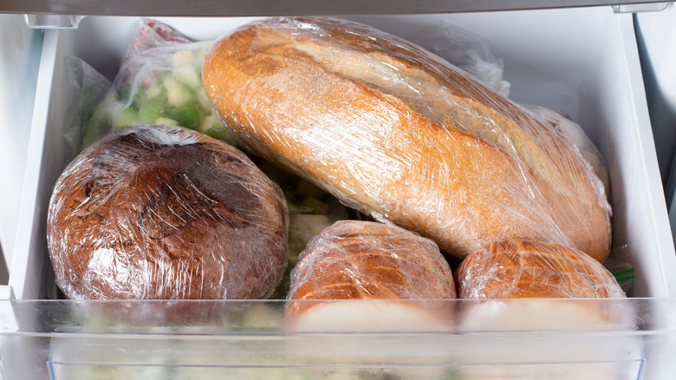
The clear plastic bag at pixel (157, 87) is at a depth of 27.8in.
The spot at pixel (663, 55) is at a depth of 26.2in.
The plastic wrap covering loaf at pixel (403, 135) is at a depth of 23.5in.
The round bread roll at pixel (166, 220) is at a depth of 22.4in.
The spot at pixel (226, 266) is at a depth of 22.4in.
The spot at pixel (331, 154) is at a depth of 24.1in.
